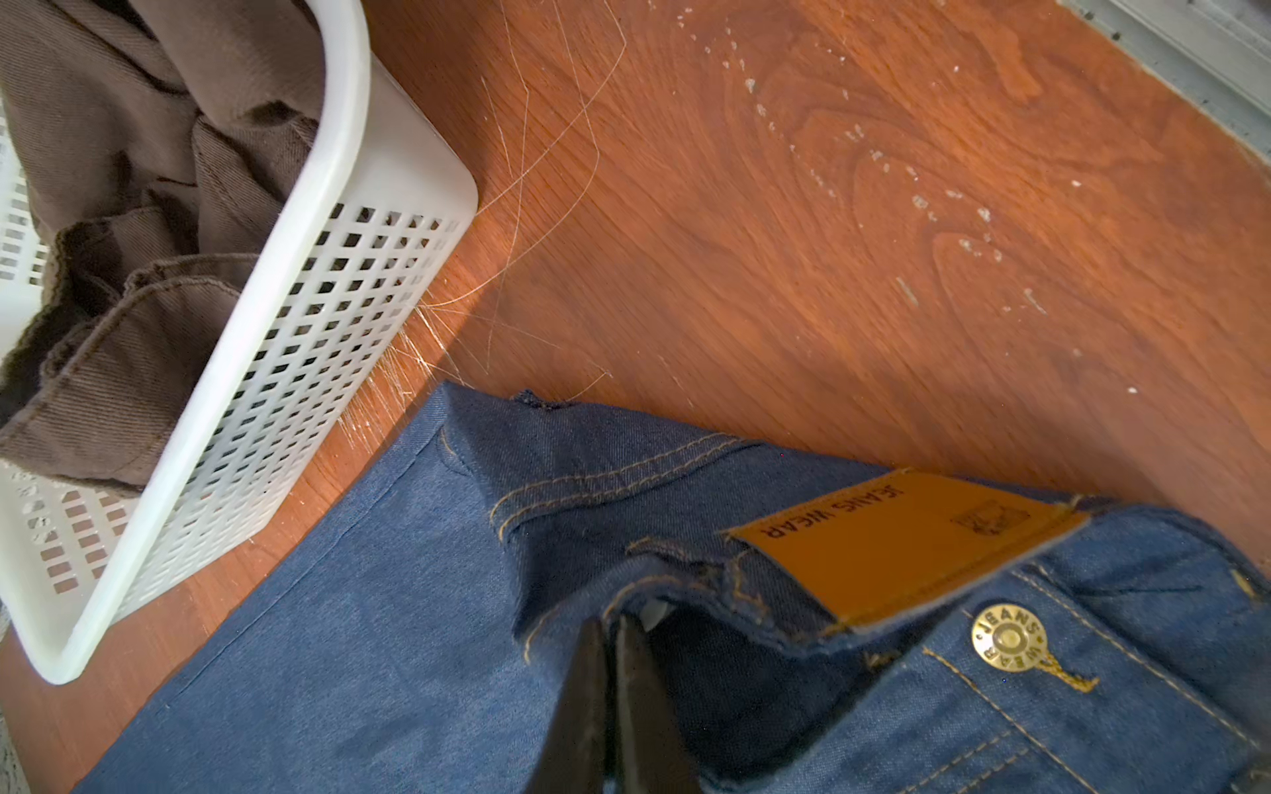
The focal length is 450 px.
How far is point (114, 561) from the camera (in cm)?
18.4
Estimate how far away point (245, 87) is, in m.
0.106
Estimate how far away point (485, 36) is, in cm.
22.1
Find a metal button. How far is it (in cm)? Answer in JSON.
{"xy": [1008, 632], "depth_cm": 14.1}
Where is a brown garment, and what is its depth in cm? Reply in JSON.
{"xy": [165, 97], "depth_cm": 18.7}
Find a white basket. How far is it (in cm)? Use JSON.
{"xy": [381, 200], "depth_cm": 15.8}
